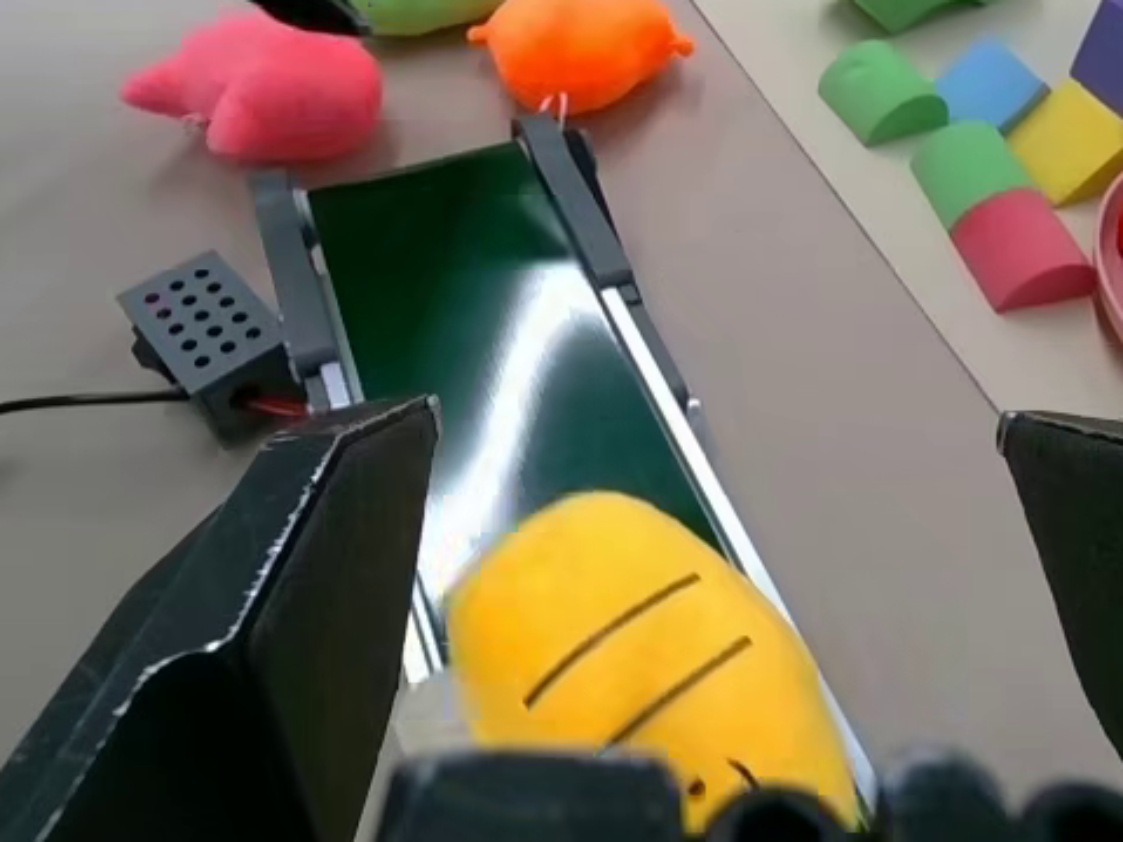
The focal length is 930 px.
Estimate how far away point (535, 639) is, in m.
0.198
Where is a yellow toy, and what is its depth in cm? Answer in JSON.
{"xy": [603, 629], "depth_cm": 19.8}
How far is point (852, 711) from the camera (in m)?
0.278
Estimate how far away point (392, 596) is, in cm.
8.5
